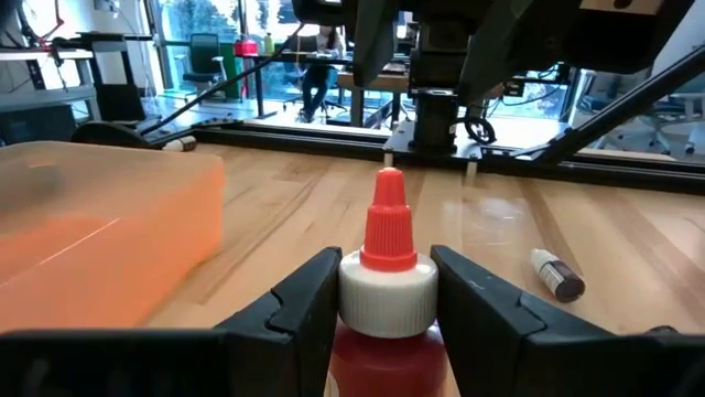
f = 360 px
> how far is the red bottle near (386, 321) away from the gripper tips
Report lengths in cm.
About 2.5 cm.
